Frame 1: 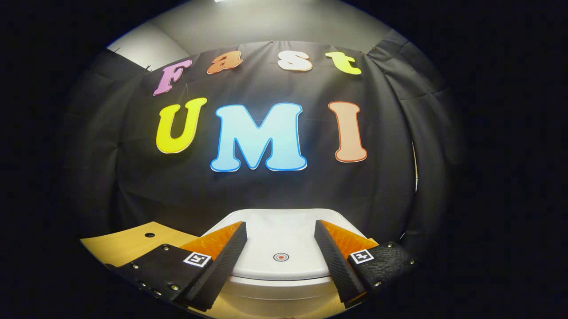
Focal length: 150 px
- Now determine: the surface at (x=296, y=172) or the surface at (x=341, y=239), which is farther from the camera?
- The surface at (x=296, y=172)
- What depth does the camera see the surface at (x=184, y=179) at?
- 0.505 meters
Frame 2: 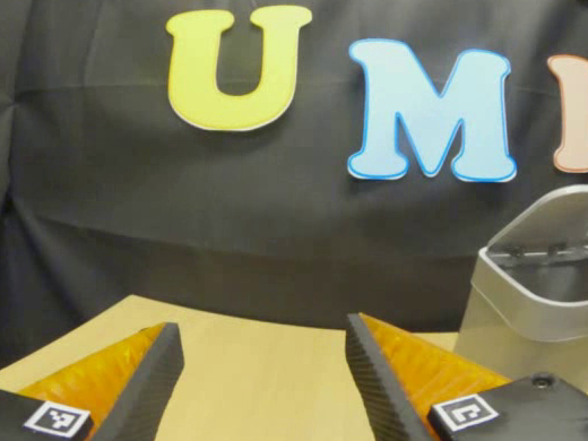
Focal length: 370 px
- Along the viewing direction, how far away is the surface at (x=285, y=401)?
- 0.518 meters
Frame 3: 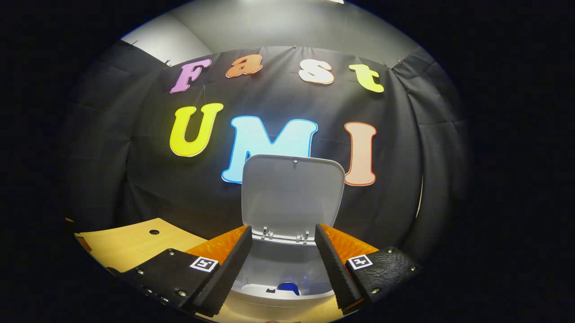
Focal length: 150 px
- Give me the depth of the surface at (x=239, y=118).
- 0.570 meters
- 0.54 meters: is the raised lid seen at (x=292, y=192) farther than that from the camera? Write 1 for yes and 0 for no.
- 0
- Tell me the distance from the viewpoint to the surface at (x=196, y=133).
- 0.572 meters
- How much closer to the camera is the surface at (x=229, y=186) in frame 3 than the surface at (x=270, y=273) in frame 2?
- 0.211 meters
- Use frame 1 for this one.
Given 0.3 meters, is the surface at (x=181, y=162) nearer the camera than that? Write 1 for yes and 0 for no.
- 0
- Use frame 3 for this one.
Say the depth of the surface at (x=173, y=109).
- 0.560 meters
